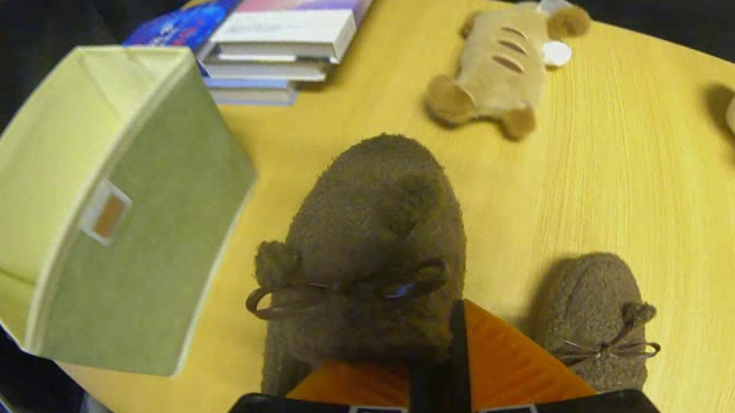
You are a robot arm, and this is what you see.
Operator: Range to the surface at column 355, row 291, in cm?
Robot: 12.8
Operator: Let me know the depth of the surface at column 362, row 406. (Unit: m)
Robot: 0.077
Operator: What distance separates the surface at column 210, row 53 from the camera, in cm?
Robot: 40.8
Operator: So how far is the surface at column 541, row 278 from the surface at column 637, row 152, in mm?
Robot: 200
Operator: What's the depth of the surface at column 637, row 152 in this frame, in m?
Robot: 0.333
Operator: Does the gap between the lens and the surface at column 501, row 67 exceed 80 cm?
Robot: no
